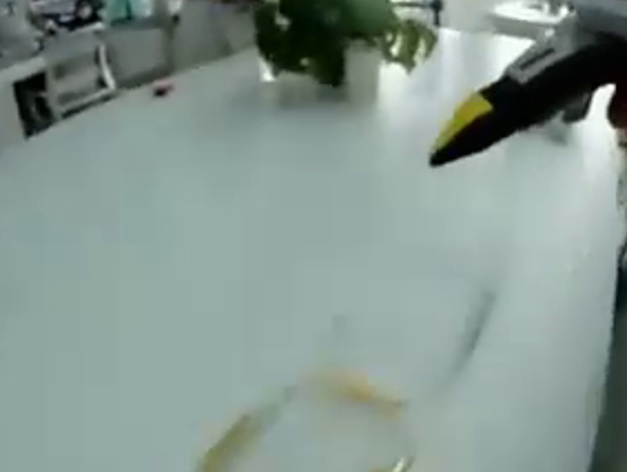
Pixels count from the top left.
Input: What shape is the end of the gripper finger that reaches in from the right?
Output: It tapers to a narrow, pointed tip.
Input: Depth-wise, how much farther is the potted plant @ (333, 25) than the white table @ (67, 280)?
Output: 0.333 m
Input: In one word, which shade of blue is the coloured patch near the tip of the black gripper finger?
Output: Yellow
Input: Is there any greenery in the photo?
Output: Yes, there is.
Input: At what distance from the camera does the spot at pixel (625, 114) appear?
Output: 0.230 m
